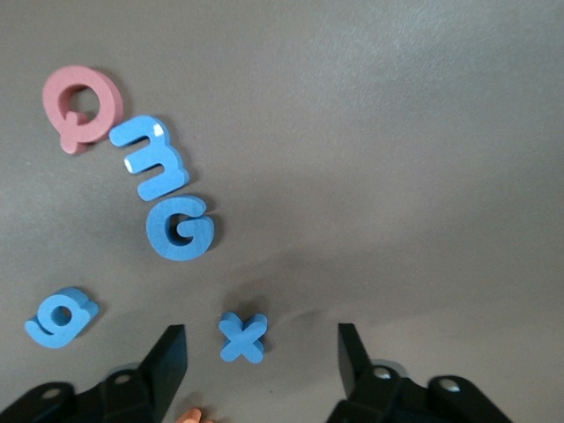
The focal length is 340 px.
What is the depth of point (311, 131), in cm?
15.9
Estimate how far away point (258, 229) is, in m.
0.170
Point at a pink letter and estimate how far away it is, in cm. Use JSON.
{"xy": [69, 79], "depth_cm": 14.8}
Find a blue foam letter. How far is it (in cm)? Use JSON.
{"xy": [137, 128], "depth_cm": 15.3}
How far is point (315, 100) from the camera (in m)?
0.157
